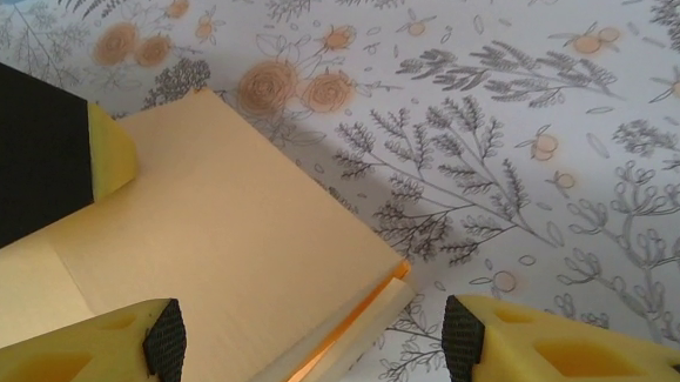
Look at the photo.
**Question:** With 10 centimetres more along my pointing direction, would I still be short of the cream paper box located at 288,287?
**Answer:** No.

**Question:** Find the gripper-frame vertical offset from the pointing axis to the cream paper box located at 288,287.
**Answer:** 4.0 centimetres down.

